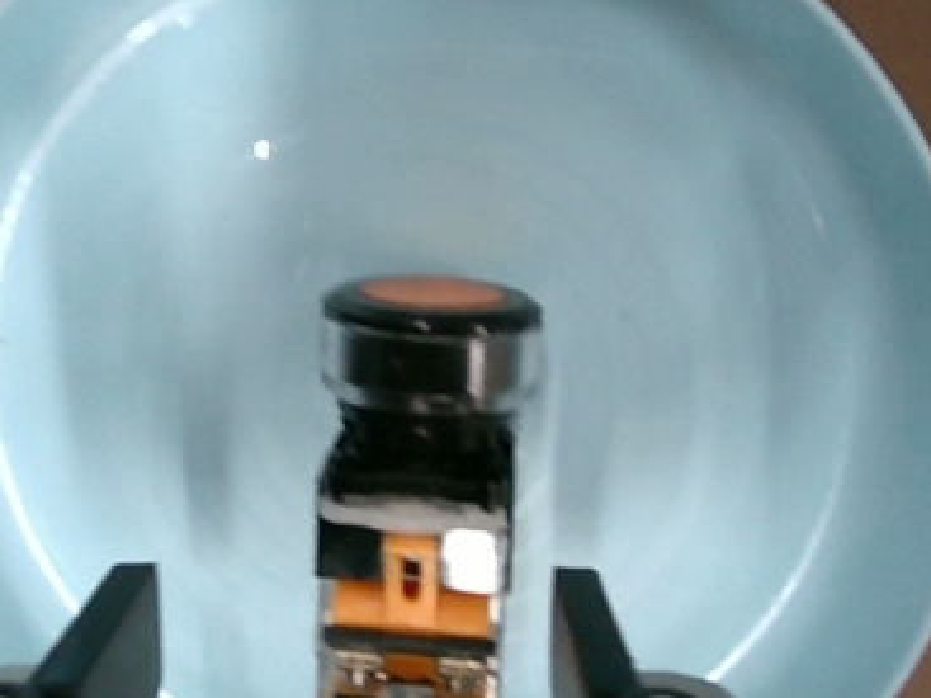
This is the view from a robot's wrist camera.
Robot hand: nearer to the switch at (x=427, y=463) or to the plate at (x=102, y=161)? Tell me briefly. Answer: closer: the switch
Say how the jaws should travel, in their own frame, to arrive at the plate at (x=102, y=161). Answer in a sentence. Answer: Go 1.7 inches left, 3.2 inches up and 0.5 inches forward.
